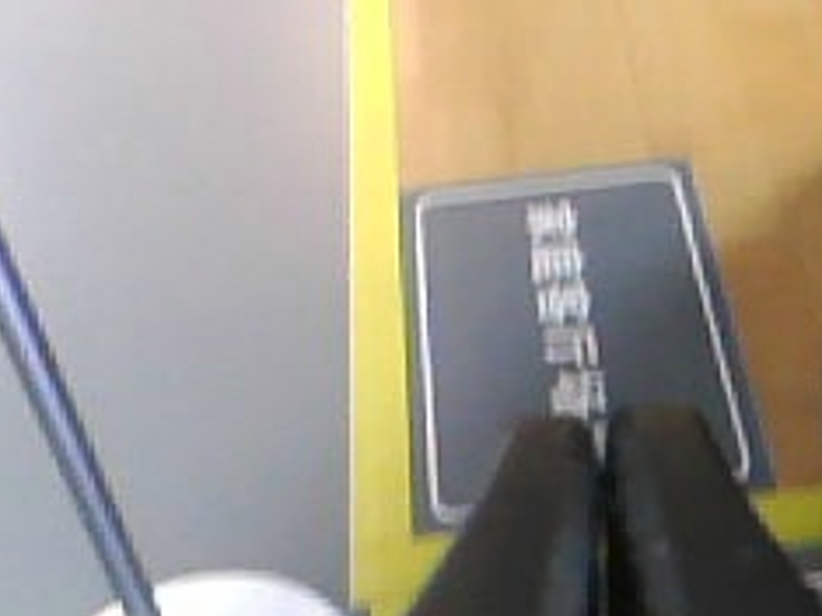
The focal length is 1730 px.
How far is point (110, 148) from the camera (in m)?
1.904
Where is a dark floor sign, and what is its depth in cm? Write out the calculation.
Pixel: (561, 288)
Edge pixels: (414, 360), (730, 319)
Size in pixels = sqrt((730 - 414)^2 + (360 - 319)^2) = 319 px
Real size: about 29.8 cm
Distance = focal length * real size / size in pixels = 1730 * 29.8 / 319 = 161.6 cm
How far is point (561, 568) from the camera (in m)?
0.093
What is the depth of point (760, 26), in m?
2.014
